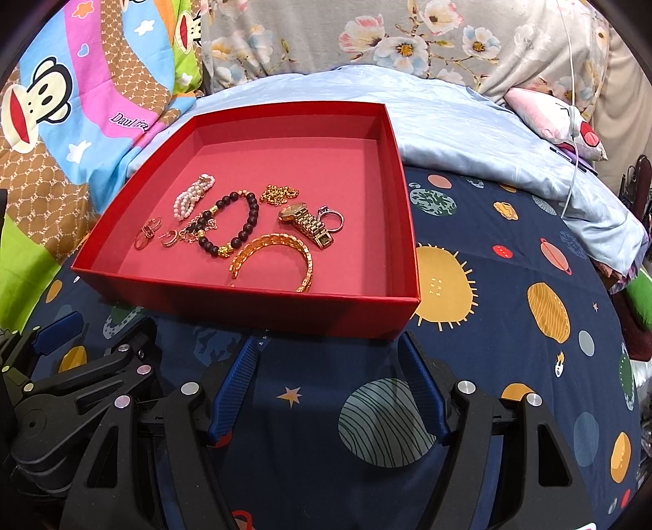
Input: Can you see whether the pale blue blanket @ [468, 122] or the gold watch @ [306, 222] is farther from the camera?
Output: the pale blue blanket
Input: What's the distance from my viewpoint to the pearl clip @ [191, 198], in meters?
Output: 0.203 meters
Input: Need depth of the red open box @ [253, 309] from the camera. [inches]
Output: 4.7 inches
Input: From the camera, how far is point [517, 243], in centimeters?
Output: 19.4 centimeters
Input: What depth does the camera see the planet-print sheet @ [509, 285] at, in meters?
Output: 0.159 meters
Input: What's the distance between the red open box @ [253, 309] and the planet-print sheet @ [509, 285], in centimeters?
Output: 18.2 centimeters
